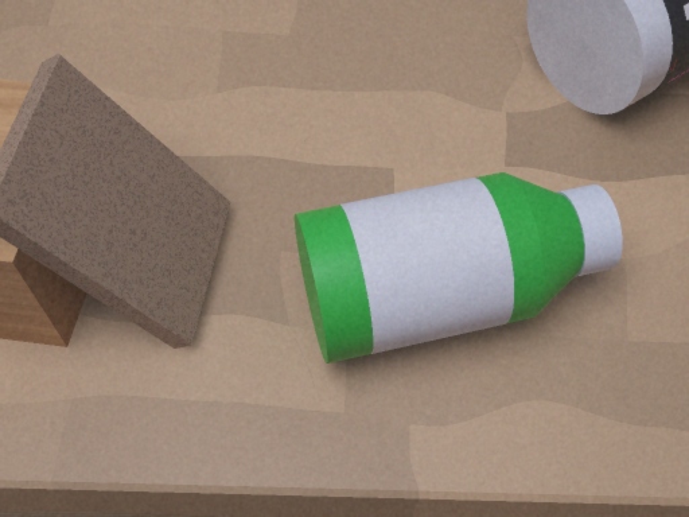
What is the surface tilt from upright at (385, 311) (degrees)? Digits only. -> 32
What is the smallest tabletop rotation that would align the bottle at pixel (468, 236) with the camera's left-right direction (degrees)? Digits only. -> 14
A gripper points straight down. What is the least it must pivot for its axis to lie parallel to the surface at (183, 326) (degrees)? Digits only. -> 34
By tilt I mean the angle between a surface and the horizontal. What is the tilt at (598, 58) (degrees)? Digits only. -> 90
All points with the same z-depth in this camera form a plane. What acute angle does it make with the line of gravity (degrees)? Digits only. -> 57
